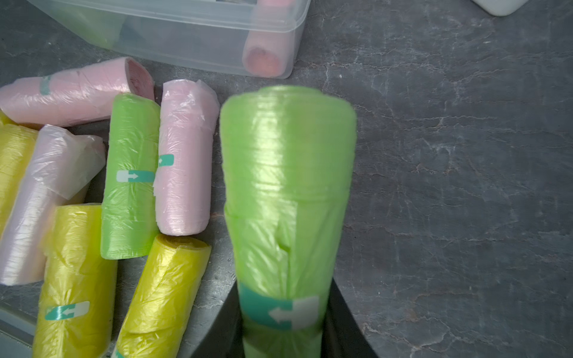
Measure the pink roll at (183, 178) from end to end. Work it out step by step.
True size ~ 13.6 cm
Endpoints: (178, 235), (192, 81)
Size in pixels = sqrt((192 - 178)**2 + (235 - 81)**2) = 155 px
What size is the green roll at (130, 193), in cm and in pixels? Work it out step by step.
True size ~ 14.3 cm
Endpoints: (129, 258), (134, 95)
Size in pixels = sqrt((134 - 129)**2 + (258 - 95)**2) = 163 px
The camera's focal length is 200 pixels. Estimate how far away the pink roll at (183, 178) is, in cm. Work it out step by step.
Depth = focal length * true size / size in pixels = 200 * 13.6 / 155 = 17.5 cm
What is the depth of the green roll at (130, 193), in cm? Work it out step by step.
Depth = focal length * true size / size in pixels = 200 * 14.3 / 163 = 17.5 cm
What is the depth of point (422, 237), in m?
0.209
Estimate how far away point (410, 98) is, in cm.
23.2
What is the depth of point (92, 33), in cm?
22.8
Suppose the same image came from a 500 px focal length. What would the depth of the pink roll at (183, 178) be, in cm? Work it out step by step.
Depth = focal length * true size / size in pixels = 500 * 13.6 / 155 = 43.9 cm
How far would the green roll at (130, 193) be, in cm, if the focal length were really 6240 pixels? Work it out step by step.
Depth = focal length * true size / size in pixels = 6240 * 14.3 / 163 = 547.4 cm
